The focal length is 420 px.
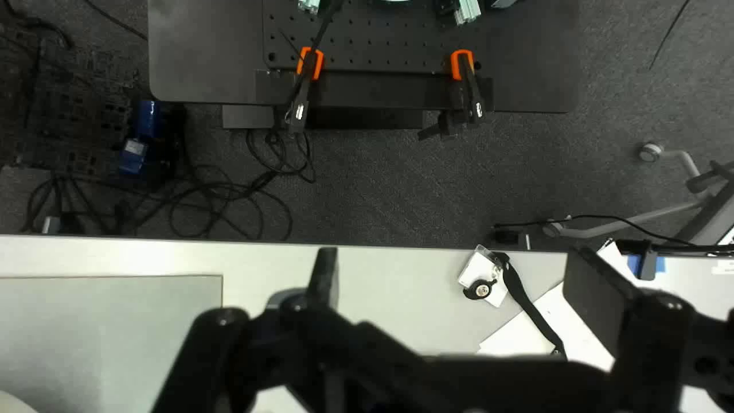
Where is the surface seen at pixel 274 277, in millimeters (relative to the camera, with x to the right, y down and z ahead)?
(-138, 104, 620)

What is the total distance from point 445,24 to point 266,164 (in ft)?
2.931

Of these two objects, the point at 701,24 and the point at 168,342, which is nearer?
the point at 168,342

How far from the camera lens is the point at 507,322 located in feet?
2.214

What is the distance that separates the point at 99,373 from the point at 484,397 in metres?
0.666

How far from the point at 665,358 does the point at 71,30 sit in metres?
1.578

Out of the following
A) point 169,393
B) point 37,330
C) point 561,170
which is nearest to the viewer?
point 169,393

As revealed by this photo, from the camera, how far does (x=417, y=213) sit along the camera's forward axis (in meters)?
1.448

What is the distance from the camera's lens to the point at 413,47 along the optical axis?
22.69 inches

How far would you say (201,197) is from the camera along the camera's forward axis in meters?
1.333

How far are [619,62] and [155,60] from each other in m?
1.513

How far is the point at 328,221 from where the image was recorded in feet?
4.640

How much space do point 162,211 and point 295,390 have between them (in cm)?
135.4

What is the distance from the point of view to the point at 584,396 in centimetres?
8.4

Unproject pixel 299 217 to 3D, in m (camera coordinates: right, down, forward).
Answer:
(-0.228, 0.034, 1.396)

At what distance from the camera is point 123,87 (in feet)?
2.842

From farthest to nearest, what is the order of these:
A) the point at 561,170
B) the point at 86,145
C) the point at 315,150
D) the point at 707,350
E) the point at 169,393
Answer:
the point at 561,170
the point at 315,150
the point at 86,145
the point at 707,350
the point at 169,393

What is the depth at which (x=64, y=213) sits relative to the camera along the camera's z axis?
123.1cm

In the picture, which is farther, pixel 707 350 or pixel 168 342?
pixel 168 342

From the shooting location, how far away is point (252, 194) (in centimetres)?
136.0

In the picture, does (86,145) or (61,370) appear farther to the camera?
(86,145)

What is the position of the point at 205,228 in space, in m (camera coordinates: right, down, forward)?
(-0.518, 0.068, 1.346)

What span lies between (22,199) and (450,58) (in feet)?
4.302
